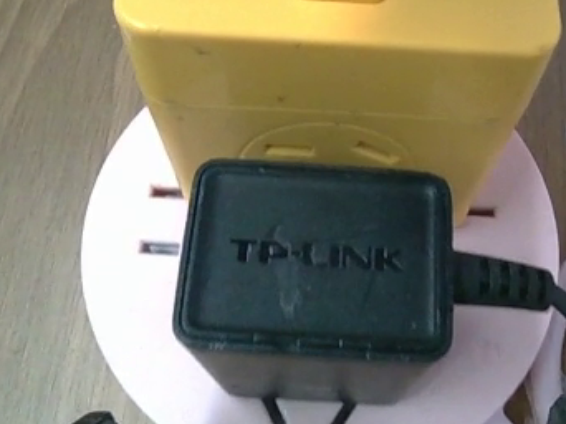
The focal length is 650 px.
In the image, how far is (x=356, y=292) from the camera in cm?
8.3

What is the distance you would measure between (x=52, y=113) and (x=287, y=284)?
5.17 inches

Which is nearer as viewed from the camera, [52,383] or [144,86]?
[144,86]

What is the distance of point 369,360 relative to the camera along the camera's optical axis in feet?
0.269

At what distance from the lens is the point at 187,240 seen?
0.088 meters

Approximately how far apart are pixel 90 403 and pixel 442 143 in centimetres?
10.6

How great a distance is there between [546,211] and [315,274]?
74 mm

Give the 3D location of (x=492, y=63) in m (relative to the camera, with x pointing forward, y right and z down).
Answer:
(0.083, 0.027, -0.019)

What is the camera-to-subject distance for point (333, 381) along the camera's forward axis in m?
0.100

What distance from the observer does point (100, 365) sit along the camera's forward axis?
0.160m

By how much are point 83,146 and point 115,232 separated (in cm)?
5.0

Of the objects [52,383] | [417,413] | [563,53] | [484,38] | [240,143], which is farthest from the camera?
[563,53]

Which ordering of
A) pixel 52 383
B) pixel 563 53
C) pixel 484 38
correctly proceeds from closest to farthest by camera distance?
pixel 484 38, pixel 52 383, pixel 563 53

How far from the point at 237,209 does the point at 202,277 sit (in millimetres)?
10

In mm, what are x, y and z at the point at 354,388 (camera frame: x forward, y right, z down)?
(106, 12, 29)

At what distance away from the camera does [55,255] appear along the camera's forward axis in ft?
0.567

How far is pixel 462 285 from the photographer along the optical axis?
0.303 feet

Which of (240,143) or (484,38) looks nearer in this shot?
(484,38)

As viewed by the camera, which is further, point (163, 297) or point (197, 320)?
point (163, 297)

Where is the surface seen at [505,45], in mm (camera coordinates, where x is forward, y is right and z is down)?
(81, 29, -21)

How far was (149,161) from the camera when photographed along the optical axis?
150 mm

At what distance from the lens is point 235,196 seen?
90 millimetres

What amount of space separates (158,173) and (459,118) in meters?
0.077
